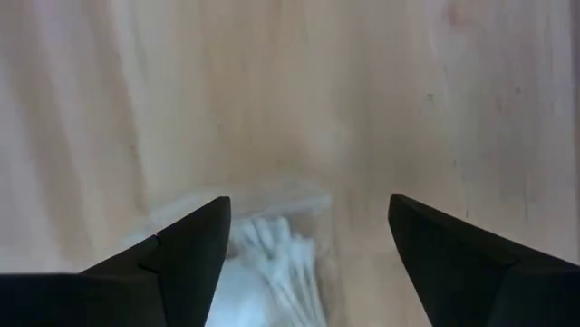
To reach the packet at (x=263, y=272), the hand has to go left.
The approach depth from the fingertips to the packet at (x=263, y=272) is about 5 millimetres.
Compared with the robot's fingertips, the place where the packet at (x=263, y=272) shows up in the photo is lower.
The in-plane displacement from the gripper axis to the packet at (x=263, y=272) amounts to 21 millimetres to the left and 32 millimetres down.
